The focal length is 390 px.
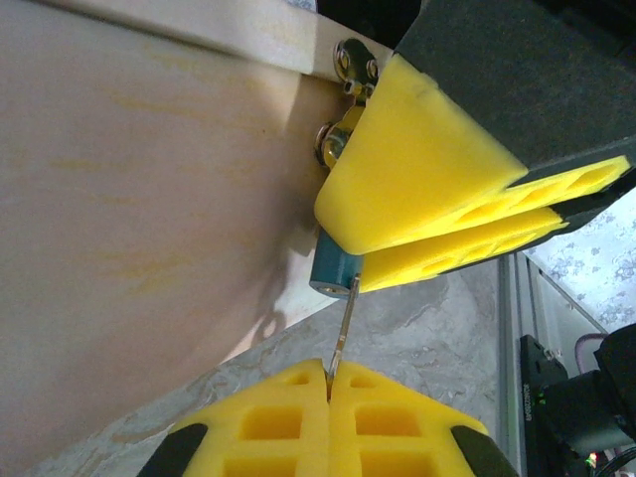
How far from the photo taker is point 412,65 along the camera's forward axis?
0.068m

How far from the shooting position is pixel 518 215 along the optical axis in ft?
0.331

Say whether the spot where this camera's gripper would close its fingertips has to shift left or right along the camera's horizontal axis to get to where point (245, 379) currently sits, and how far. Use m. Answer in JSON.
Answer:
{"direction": "left", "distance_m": 0.046}

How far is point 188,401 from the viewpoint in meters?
0.200

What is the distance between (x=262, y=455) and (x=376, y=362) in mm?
250

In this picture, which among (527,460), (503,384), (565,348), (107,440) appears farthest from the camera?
(565,348)

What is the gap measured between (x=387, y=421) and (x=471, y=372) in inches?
12.89

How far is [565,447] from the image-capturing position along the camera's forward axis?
344mm

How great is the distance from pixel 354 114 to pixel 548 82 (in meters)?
0.039

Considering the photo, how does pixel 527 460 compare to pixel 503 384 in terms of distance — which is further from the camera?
pixel 503 384

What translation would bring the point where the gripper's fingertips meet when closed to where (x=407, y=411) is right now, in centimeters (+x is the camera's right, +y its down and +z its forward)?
(1.4, -0.4, -2.4)

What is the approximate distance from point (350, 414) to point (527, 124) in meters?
0.056

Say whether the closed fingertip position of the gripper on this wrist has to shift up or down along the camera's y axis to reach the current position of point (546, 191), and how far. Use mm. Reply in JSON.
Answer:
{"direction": "up", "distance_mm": 45}

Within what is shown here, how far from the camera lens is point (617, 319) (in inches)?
24.70

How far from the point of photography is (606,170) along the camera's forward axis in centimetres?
7.5

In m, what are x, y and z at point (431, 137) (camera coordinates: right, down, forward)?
(0.019, -0.018, 0.067)

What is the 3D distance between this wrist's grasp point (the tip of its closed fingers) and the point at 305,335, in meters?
0.182

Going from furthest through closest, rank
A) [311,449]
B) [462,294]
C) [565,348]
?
[565,348]
[462,294]
[311,449]

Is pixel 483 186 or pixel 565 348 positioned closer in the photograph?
pixel 483 186

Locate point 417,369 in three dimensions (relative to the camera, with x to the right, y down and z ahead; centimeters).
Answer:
(7.8, 10.7, 31.9)

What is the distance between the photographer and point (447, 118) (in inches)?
2.58

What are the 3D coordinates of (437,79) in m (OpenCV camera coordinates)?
(0.020, -0.027, 0.066)

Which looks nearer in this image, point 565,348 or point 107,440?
point 107,440

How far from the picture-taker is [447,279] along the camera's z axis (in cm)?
43.6

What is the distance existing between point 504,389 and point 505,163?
1.252 ft

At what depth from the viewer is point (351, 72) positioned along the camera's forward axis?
8.6 cm

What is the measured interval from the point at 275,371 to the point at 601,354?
0.286 metres
